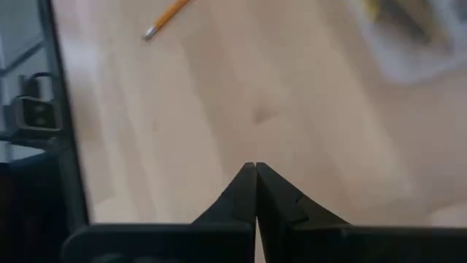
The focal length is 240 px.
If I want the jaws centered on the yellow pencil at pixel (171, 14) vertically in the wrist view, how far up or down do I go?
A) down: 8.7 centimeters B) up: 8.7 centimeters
B
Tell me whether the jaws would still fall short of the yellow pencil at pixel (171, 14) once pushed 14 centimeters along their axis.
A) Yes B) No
A
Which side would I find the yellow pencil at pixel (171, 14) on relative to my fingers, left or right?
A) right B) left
B
